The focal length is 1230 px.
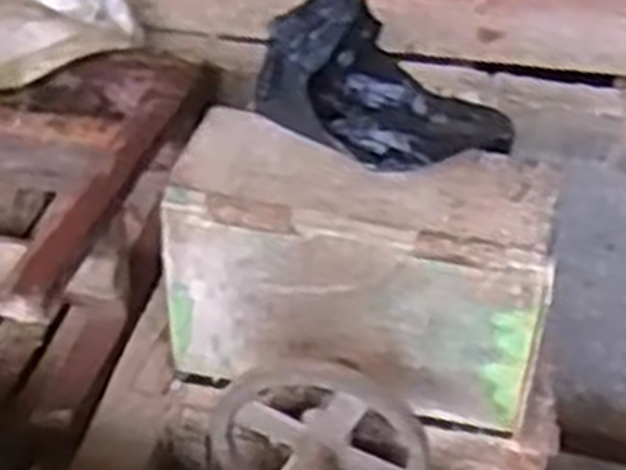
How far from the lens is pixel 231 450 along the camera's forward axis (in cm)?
115.1

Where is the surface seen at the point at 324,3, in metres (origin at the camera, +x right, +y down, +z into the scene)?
(0.012, -0.214, 1.160)

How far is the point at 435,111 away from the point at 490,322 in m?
0.21

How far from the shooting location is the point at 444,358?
114.4cm

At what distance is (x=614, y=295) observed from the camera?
199.4 centimetres

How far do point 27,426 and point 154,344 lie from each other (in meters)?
0.26

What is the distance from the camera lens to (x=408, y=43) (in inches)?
74.07

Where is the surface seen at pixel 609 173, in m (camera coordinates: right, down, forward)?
(0.450, -0.094, 1.851)

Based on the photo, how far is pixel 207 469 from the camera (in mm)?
1251

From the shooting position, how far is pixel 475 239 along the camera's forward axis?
1.05m

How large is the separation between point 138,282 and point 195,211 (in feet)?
1.41

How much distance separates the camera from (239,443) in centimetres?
118.4

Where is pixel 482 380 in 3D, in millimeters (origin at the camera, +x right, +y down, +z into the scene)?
(160, 137, 1147)

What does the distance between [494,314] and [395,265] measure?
10.0cm

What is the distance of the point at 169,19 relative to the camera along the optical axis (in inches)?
74.99

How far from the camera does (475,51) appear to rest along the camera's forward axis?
1.88 m

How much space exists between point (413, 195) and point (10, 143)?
0.93 m
